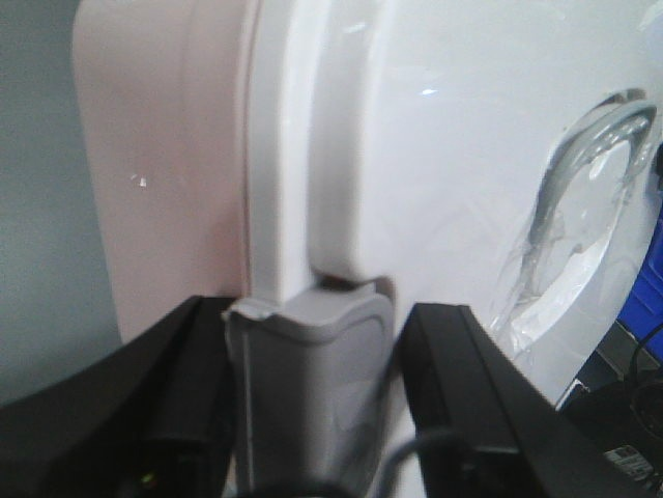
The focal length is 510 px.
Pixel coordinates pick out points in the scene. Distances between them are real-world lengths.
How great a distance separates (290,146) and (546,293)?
0.657ft

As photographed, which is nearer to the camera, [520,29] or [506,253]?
[520,29]

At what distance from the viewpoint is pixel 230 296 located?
0.104m

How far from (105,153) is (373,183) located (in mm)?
61

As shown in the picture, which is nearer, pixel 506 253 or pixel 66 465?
pixel 66 465

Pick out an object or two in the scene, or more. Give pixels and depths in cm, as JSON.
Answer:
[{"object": "grey latch", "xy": [311, 384], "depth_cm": 9.1}]

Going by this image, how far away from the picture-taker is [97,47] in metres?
0.099

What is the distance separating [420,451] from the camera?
0.092m

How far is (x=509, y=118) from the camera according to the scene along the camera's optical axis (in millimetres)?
130

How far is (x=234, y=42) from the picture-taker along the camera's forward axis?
0.081m

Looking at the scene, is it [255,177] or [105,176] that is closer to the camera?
[255,177]

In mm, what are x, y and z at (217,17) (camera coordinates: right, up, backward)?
(-16, 33, -82)

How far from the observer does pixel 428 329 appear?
99mm

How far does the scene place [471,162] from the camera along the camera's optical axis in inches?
4.78

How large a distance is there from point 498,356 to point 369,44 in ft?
0.193

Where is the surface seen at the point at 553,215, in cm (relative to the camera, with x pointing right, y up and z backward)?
(8.5, 0.4, -18.6)

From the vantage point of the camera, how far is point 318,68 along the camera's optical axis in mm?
81
